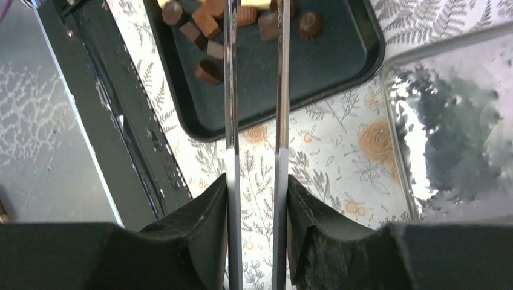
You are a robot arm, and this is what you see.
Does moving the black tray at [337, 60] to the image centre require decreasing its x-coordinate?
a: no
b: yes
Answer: b
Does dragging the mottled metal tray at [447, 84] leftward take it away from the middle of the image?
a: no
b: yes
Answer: a
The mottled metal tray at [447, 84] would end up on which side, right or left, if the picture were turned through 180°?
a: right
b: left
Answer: b
